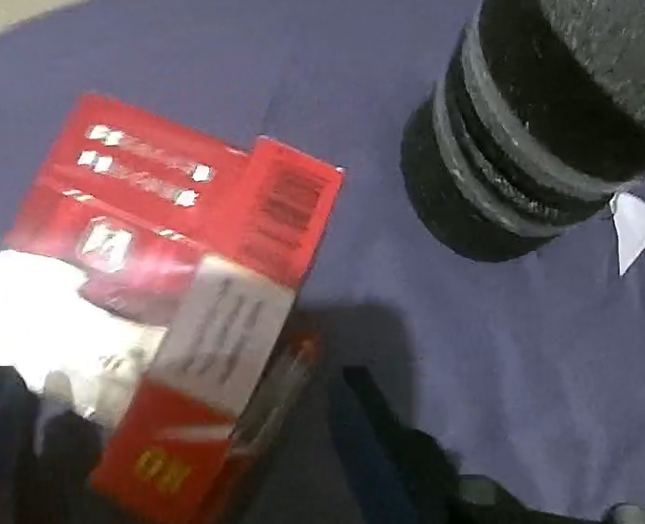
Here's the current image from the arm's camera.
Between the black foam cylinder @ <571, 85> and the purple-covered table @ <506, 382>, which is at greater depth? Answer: the purple-covered table
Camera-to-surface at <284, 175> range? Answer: approximately 133 millimetres
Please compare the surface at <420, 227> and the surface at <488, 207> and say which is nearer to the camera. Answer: the surface at <488, 207>
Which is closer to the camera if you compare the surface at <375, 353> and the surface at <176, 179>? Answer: the surface at <176, 179>
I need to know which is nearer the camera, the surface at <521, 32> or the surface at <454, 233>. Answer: the surface at <521, 32>
